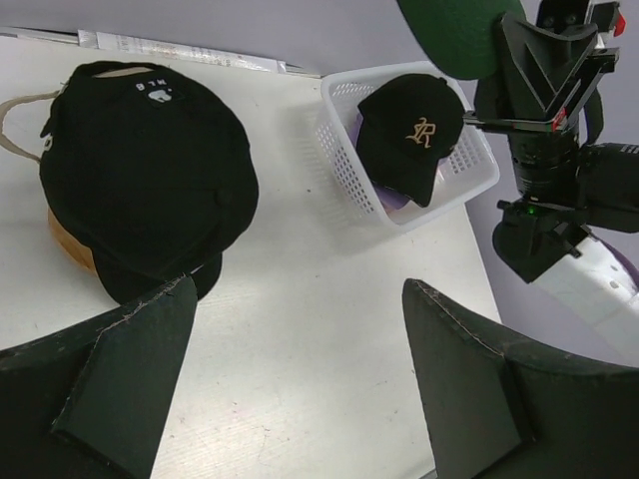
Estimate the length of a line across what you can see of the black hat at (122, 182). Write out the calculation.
Physical size ≈ 16.7 cm
Edges: (42, 182), (257, 182)
Size in pixels = 257 - 42 = 215 px
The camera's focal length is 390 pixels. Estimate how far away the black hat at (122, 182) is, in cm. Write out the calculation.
Depth = focal length × physical size / size in pixels = 390 × 16.7 / 215 = 30.3 cm
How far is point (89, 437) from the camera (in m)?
0.080
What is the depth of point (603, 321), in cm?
37.4
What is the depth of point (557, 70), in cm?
30.0
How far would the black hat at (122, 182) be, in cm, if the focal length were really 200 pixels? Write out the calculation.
Depth = focal length × physical size / size in pixels = 200 × 16.7 / 215 = 15.5 cm
